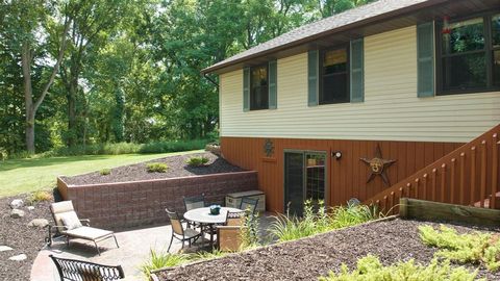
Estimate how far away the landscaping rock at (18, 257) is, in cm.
660.4
